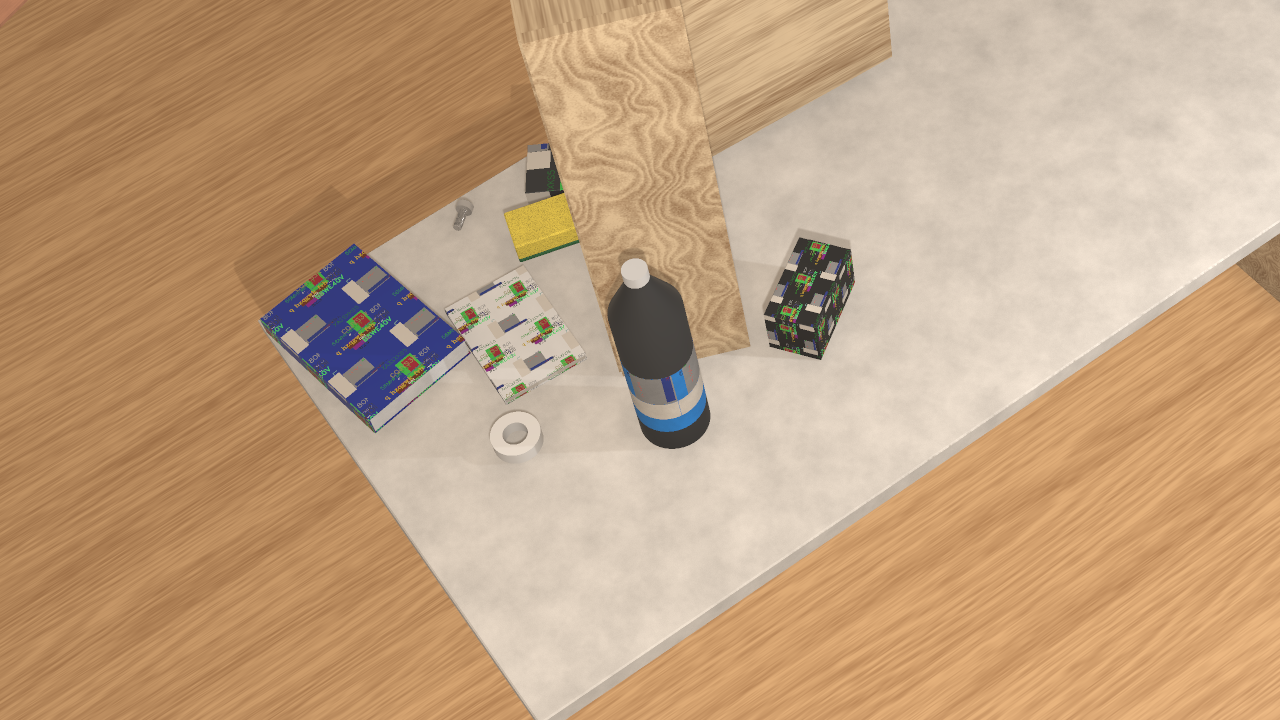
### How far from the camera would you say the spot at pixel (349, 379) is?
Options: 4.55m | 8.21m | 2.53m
2.53m

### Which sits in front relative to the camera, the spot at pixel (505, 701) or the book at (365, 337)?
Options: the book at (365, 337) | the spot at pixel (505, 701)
the book at (365, 337)

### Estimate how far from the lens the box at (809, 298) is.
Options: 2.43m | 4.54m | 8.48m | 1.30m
2.43m

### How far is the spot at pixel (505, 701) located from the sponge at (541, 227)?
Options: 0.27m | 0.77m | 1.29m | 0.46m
0.77m

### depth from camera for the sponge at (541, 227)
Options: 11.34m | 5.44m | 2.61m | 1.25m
2.61m

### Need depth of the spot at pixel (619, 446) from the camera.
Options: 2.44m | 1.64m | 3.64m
2.44m

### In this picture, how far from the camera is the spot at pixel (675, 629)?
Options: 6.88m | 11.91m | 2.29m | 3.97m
2.29m

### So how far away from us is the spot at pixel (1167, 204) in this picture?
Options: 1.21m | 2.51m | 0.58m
2.51m

